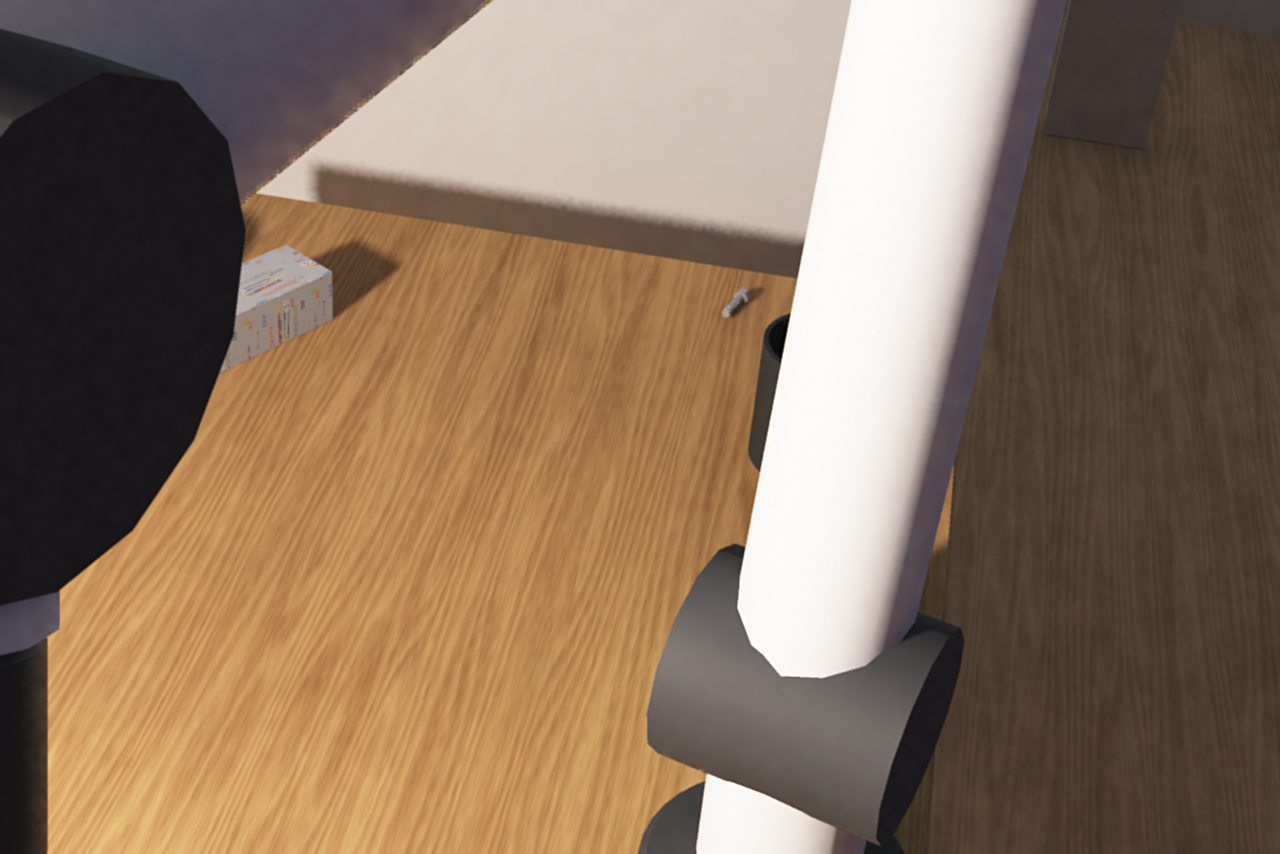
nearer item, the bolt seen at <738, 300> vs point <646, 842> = point <646, 842>
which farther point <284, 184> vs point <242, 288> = point <284, 184>
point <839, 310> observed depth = 79 cm
